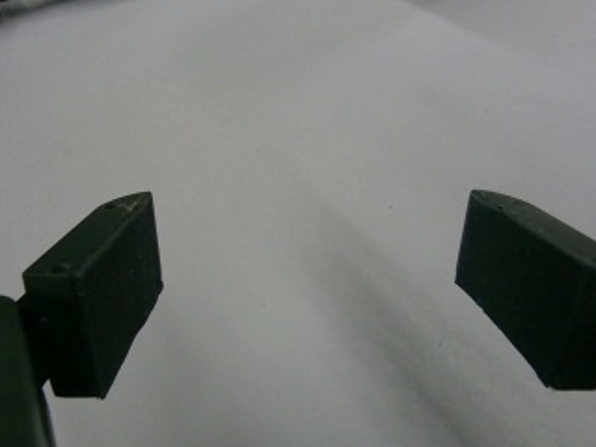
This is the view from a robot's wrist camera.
[request] what depth is the spot at [118, 360] at
[A] 746 mm
[B] 353 mm
[C] 167 mm
[D] 79 mm
[reply] D
[request] 510 mm: is the spot at [153, 82] farther than that from the camera?
[A] No
[B] Yes
[reply] A
[request] Does the camera see the spot at [244, 58] at a greater distance than the spot at [585, 140]?
[A] No
[B] Yes
[reply] B
